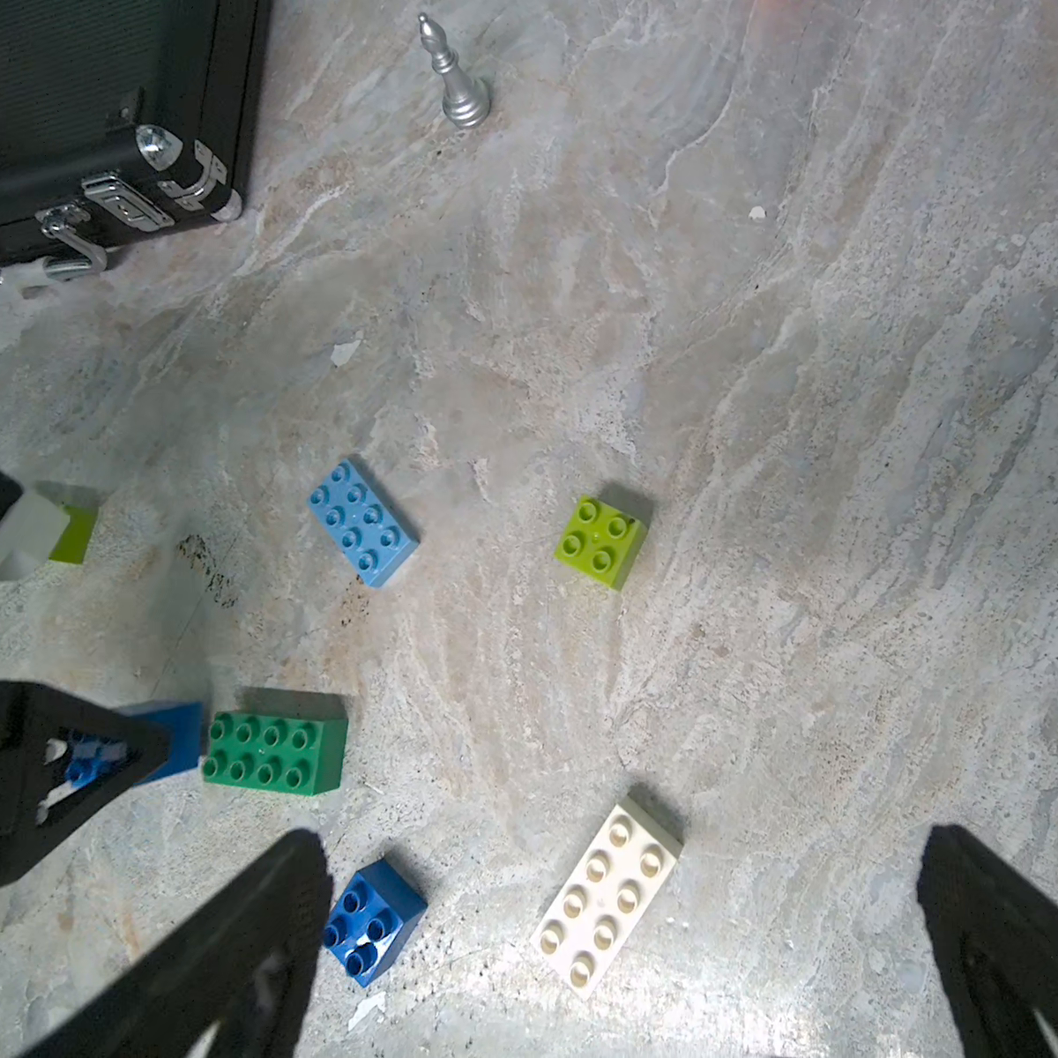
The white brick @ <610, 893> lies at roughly 26 cm from the camera.
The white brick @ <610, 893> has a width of 3 cm.
